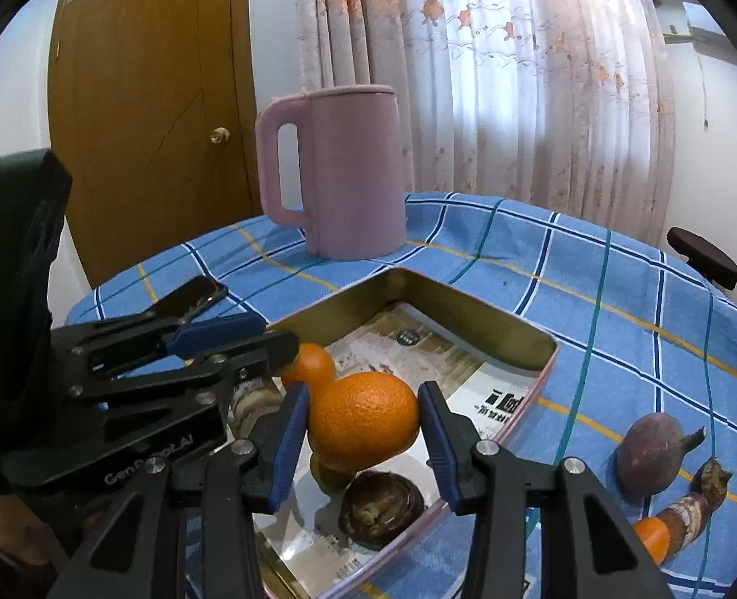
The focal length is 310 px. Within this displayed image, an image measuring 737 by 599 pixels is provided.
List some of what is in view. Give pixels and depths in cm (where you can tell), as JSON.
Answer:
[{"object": "large orange", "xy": [363, 420], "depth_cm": 9.7}, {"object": "dark brown fruit", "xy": [383, 507], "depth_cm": 10.6}, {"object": "brown root", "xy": [689, 508]}, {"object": "purple fruit", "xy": [650, 451]}, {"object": "small orange", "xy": [650, 536]}, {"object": "small greenish fruit", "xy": [325, 478], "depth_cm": 13.4}]

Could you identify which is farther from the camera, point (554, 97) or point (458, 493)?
point (554, 97)

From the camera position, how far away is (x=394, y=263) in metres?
0.353

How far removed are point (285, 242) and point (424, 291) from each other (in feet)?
0.842

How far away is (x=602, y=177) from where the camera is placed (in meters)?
1.131

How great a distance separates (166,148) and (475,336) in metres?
1.019

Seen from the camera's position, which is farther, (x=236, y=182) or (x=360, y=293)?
(x=236, y=182)

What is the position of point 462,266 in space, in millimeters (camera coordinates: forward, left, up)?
(335, -107, 38)

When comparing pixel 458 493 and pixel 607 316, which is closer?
pixel 458 493

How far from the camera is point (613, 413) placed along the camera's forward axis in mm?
151

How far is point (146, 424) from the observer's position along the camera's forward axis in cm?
6.9

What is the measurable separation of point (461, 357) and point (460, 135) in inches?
39.05

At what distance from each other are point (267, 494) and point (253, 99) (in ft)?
3.532

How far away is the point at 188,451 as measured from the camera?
6.8 centimetres

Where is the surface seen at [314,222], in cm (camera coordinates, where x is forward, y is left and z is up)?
(36.4, 6.7, 9.6)

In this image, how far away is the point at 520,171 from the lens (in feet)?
3.436

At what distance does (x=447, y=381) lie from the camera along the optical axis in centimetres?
19.9

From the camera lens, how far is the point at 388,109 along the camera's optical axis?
30.1cm
